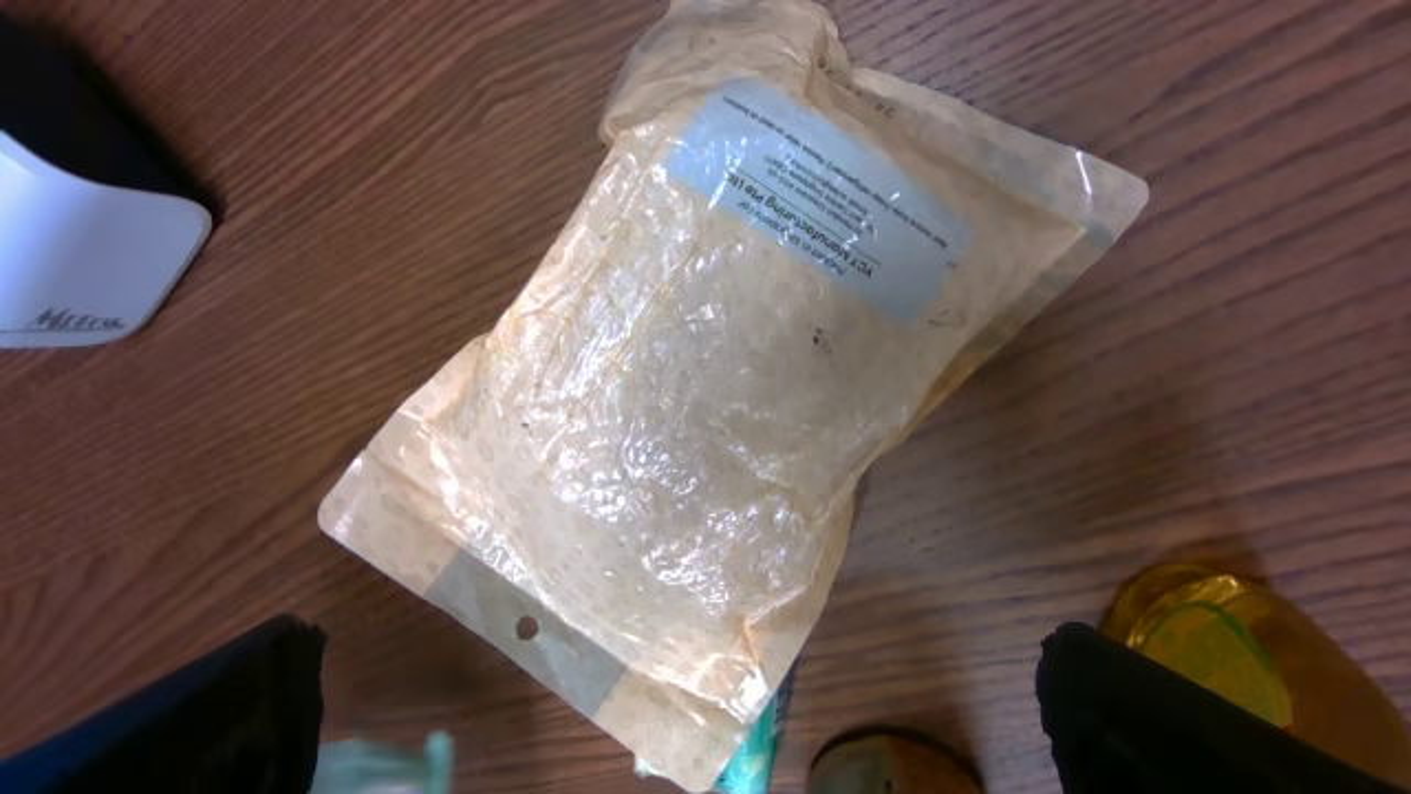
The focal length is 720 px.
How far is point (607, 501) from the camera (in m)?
0.211
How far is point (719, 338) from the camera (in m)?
0.195
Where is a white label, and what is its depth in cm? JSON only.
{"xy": [781, 168], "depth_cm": 18.3}
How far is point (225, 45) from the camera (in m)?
0.263
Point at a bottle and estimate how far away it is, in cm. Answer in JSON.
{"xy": [1198, 618], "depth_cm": 19.5}
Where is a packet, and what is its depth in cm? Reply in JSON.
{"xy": [825, 232], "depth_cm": 18.7}
